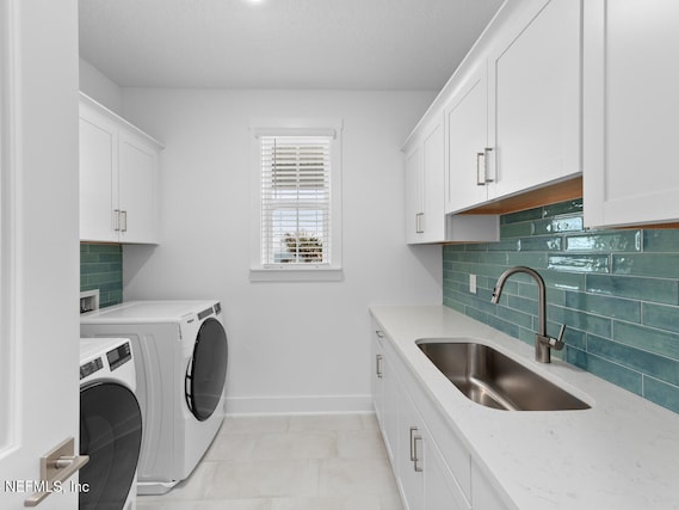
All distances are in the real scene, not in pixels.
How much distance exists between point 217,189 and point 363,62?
1385 millimetres

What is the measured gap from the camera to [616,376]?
4.13ft

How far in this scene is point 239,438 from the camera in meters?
2.64

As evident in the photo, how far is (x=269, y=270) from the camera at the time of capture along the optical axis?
9.79ft

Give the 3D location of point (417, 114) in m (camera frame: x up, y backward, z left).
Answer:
(1.09, -3.04, -0.60)

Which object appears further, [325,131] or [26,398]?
[325,131]

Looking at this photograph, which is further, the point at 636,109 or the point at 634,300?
the point at 634,300

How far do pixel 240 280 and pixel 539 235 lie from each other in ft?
6.82

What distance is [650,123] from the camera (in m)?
0.77

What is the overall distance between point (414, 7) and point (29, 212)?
202 centimetres

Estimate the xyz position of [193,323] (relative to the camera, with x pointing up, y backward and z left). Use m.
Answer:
(-0.40, -2.31, 0.86)

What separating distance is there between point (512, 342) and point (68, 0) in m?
1.98

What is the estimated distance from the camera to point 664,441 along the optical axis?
35.7 inches

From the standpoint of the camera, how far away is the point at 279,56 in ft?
8.13

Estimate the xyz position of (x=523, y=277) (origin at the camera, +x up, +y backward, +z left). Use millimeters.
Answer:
(-109, -1893, -887)

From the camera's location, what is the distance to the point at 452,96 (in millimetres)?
1918

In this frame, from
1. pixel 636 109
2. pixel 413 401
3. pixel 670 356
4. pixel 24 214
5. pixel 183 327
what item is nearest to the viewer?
pixel 24 214

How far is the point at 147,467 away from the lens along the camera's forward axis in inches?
83.8

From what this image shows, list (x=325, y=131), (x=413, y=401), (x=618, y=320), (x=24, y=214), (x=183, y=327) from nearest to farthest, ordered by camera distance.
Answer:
(x=24, y=214) → (x=618, y=320) → (x=413, y=401) → (x=183, y=327) → (x=325, y=131)

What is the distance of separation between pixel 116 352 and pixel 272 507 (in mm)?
1105

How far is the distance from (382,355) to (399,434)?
24.1 inches

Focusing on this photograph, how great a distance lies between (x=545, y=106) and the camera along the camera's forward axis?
114cm

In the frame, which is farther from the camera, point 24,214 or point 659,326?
point 659,326
